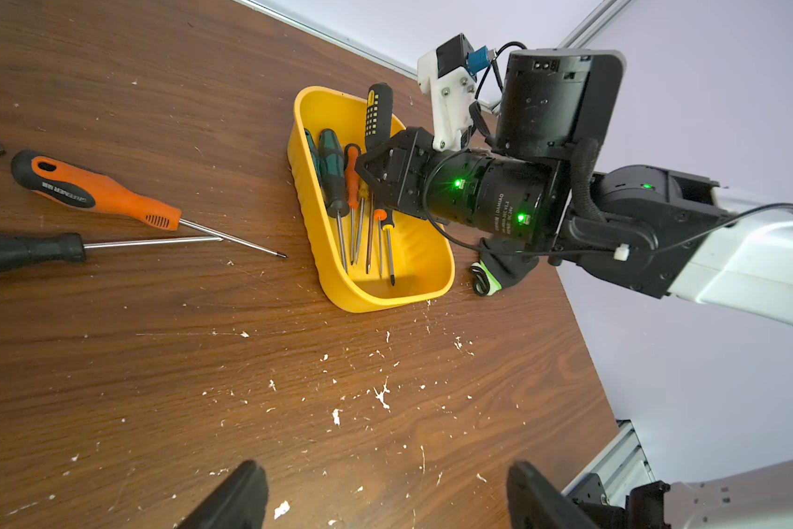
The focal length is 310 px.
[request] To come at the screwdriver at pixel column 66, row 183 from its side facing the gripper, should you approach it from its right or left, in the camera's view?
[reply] right
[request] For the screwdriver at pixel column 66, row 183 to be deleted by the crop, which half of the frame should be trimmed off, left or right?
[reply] left
